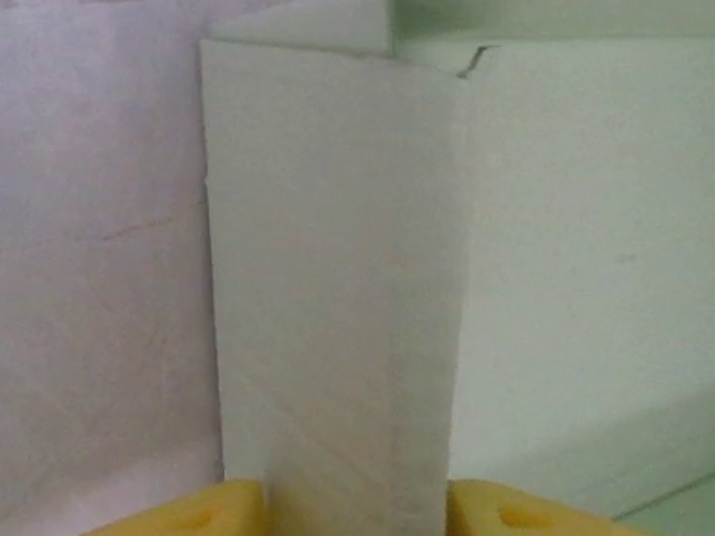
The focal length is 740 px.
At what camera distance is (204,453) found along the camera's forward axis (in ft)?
0.349

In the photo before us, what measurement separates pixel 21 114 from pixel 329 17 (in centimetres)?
3.6

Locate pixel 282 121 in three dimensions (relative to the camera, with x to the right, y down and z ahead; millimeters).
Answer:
(-8, -15, 75)

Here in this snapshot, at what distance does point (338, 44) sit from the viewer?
0.067 metres

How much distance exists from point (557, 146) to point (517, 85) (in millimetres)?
14

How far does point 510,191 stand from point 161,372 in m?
0.061

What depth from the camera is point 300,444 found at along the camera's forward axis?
0.276 feet

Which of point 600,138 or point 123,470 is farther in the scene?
point 600,138

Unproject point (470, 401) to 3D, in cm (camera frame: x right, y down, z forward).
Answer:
(1.9, 2.3, 12.8)

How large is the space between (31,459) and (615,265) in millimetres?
102

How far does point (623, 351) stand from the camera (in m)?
0.145

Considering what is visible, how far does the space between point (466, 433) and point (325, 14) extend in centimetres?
8.4

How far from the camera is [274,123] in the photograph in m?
0.076

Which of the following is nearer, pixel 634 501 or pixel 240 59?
pixel 240 59

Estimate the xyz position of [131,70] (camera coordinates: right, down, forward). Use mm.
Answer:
(-26, -23, 84)

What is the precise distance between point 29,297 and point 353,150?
0.045 metres

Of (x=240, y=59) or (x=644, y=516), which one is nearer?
(x=240, y=59)

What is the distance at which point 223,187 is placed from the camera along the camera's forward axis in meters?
0.088

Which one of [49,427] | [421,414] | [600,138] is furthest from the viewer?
[600,138]

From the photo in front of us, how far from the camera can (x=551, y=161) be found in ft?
0.402

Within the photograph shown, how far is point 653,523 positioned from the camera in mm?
157

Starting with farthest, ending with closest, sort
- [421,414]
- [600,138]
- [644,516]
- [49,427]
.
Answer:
1. [644,516]
2. [600,138]
3. [49,427]
4. [421,414]

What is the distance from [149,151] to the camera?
0.288 feet
